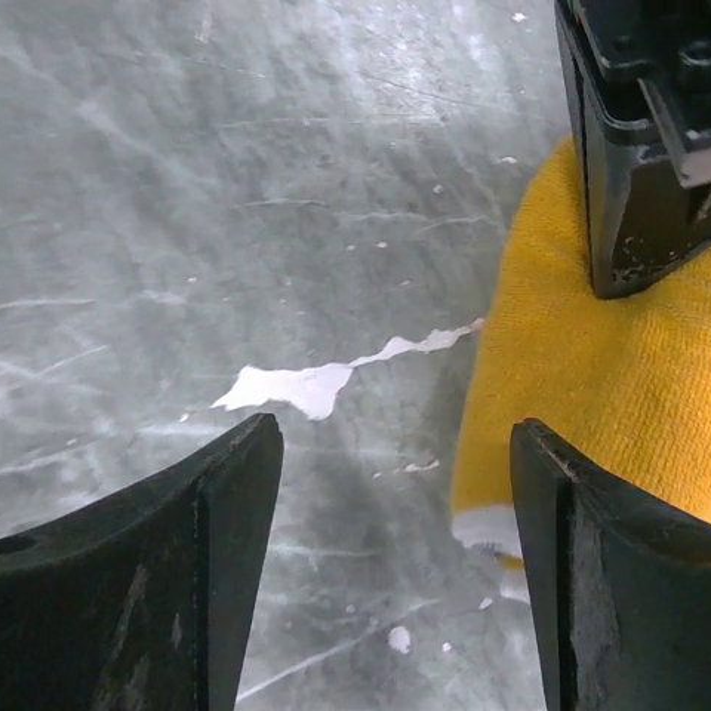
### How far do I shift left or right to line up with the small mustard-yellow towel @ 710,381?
7.7 cm to the right.

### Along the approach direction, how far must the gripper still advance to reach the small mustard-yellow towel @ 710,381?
1.4 cm.

